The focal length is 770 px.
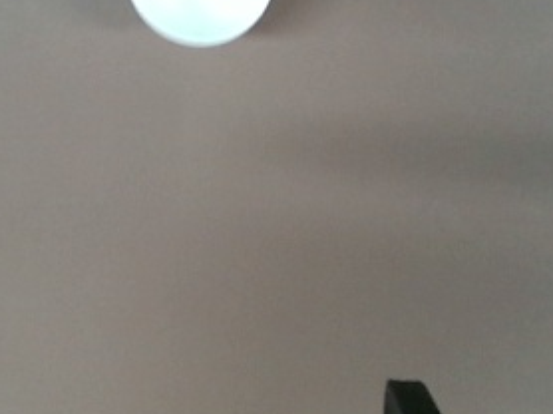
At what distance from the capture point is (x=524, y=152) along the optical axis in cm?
51.0

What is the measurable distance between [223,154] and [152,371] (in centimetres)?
16.8

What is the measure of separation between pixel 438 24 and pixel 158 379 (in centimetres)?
30.8

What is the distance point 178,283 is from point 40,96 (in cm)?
15.7

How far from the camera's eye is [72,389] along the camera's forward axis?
558mm

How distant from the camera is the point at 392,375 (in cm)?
56.1

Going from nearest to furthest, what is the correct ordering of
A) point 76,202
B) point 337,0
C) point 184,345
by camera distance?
point 337,0 → point 76,202 → point 184,345

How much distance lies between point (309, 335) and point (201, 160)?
0.145m

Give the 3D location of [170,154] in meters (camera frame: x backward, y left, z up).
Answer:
(-0.503, 0.070, 0.035)

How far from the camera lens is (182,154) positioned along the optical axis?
503mm

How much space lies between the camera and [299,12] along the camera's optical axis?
18.72 inches

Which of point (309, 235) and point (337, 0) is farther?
point (309, 235)

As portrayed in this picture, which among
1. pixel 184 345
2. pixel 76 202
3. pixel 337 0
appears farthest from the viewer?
pixel 184 345

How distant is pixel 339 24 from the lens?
1.571 ft

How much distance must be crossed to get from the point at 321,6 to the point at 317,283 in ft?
0.610

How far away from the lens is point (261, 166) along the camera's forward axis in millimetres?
507

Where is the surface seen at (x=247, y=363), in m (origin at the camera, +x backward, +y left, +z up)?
(-0.554, 0.021, -0.108)

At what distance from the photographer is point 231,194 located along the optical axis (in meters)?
0.513

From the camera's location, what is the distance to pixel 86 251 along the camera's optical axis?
52.3 cm

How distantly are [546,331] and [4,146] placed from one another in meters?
0.387

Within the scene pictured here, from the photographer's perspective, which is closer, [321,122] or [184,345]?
[321,122]

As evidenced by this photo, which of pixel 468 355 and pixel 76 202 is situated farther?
pixel 468 355

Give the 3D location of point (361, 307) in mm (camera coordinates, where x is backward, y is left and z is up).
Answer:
(-543, -56, -67)
